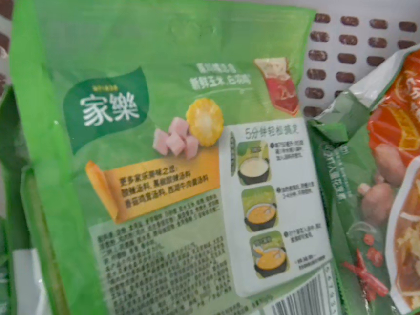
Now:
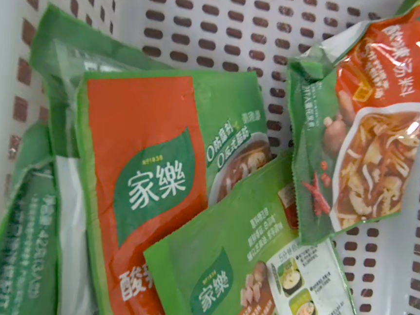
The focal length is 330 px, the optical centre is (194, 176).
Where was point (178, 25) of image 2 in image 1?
hidden
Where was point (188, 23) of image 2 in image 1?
hidden
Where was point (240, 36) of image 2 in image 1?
hidden
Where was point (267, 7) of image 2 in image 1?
hidden
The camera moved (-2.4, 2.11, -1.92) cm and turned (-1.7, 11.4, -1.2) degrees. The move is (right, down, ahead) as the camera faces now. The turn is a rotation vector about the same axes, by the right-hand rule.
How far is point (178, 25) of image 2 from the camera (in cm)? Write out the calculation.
Same point in image 1: hidden, so can't triangulate
Estimated depth ≈ 19.1 cm
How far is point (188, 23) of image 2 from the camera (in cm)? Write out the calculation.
Same point in image 1: hidden, so can't triangulate
Estimated depth ≈ 19.3 cm
